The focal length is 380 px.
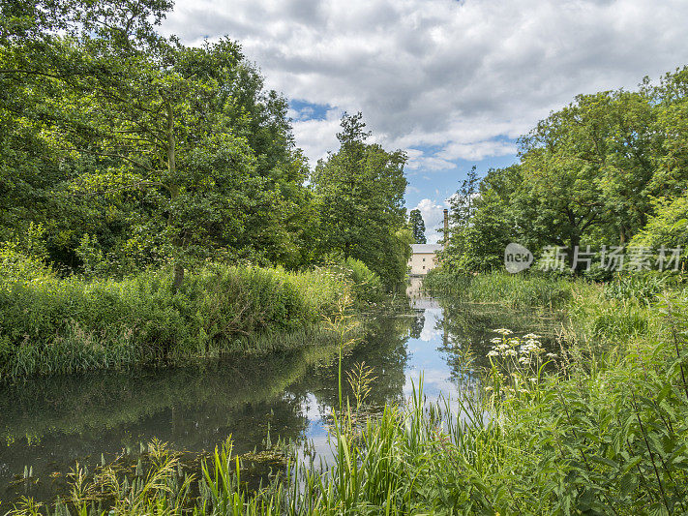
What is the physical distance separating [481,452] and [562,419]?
1.21 m

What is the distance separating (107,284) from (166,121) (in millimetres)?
4785

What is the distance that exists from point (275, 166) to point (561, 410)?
78.0 ft

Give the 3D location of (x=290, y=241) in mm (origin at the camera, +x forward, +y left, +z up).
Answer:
(16385, 2325, 709)

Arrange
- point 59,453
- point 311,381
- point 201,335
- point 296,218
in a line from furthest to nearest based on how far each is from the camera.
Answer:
point 296,218
point 201,335
point 311,381
point 59,453

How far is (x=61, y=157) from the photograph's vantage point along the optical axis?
29.9 ft

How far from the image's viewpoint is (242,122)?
69.2ft

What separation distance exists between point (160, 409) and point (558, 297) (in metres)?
17.3

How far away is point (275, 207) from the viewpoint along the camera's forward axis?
38.4 feet

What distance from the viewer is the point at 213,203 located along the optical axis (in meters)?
10.2

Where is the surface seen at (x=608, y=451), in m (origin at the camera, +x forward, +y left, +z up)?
(2.32, -1.57, -1.15)

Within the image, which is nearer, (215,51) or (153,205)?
(215,51)

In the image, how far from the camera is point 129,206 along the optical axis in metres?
13.3

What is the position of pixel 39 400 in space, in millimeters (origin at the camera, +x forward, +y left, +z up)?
(6390, 5263, -2453)

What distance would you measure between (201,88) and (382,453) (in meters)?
10.0

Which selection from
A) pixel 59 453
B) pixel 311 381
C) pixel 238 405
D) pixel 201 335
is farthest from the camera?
pixel 201 335

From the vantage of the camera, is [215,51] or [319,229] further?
[319,229]

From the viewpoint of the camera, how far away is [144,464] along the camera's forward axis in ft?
13.8

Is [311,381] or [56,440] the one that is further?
[311,381]

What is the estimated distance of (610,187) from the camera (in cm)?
1916

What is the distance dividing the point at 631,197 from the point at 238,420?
21753mm

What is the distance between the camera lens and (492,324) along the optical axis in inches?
563

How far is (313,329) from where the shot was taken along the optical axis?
11.8 m
